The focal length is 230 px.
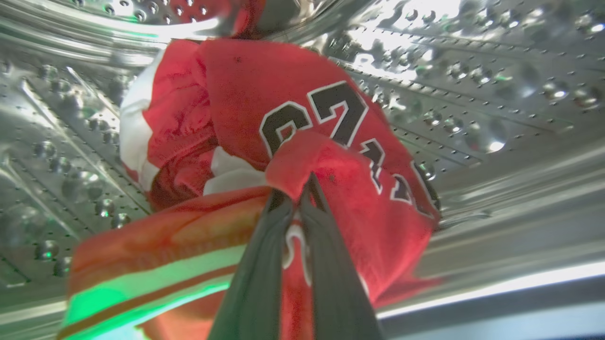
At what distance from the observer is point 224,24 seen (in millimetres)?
277

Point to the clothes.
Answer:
(264,80)

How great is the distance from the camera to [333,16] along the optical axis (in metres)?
0.293

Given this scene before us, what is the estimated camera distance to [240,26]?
0.287m

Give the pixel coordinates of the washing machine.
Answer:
(496, 94)
